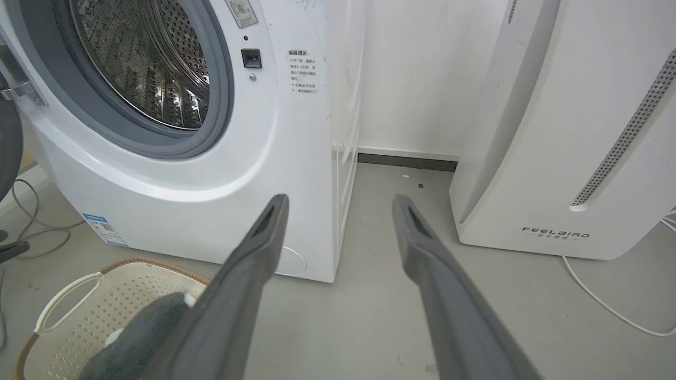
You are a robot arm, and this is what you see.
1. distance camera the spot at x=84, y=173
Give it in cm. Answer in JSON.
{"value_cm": 48.6}
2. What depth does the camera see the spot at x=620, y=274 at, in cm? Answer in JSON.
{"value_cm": 61.2}
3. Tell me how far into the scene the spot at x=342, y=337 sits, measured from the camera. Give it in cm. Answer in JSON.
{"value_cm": 52.5}
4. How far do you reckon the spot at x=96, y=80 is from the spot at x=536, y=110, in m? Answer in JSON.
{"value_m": 0.762}
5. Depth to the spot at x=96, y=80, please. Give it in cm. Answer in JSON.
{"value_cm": 45.2}
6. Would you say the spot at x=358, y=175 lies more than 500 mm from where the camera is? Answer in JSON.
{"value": true}
